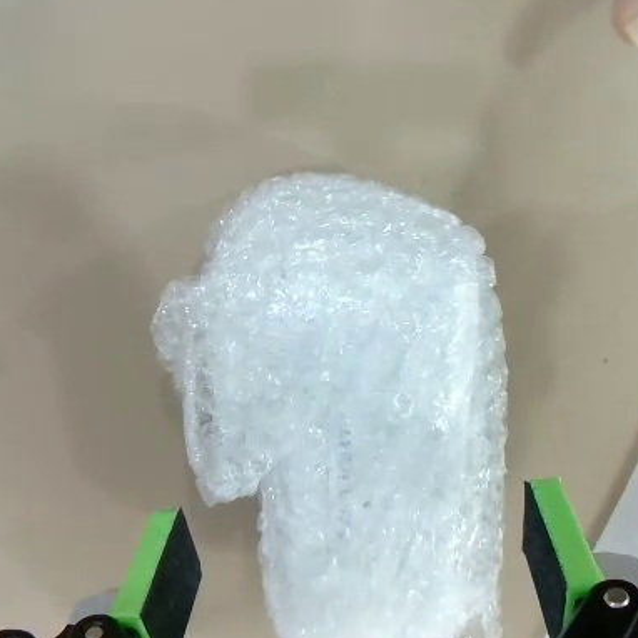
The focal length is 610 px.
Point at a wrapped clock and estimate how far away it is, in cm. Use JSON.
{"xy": [344, 411], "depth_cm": 13.8}
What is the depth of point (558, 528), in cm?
11.4
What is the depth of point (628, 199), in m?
0.220
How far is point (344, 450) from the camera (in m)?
0.141
